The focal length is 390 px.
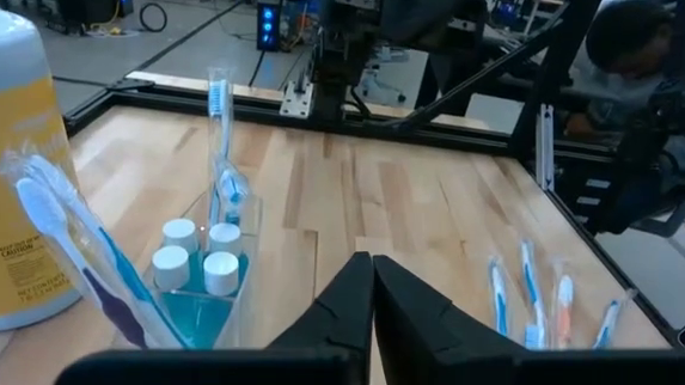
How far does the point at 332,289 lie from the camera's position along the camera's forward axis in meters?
0.080

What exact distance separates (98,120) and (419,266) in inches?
20.85

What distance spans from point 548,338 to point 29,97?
0.453m

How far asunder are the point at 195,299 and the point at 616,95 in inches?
45.37

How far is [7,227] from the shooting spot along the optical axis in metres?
0.250

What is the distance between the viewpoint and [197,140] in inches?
23.19

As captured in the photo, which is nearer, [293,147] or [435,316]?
[435,316]

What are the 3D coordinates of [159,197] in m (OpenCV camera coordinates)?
(-0.219, 0.007, 0.458)

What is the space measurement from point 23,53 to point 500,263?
46.7 centimetres

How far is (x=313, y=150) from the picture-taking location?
62.3 cm

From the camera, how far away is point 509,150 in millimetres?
716

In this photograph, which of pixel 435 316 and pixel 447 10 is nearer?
pixel 435 316

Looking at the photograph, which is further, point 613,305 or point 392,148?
point 392,148

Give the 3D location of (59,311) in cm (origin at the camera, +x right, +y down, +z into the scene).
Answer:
(-22.9, 9.6, 30.4)

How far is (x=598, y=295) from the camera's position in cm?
43.0

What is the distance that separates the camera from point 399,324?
74 mm

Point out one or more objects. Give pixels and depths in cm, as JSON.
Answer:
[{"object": "station", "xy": [209, 281], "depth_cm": 24.9}]

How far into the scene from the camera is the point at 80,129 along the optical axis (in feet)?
1.836
